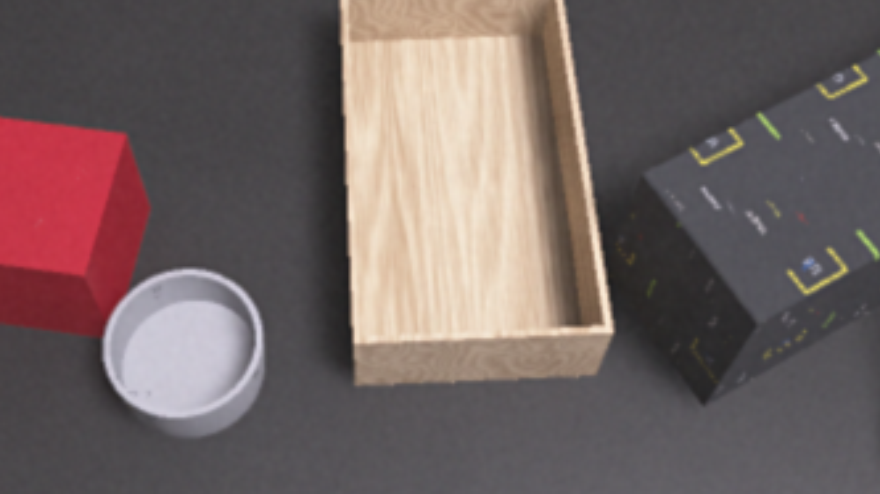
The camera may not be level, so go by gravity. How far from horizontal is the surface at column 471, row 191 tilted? 0°
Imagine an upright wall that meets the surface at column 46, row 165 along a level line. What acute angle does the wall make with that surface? 90°
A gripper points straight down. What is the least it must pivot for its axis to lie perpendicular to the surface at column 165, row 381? 0°
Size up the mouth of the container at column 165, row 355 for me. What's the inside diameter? 51mm
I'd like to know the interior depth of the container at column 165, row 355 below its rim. 21mm
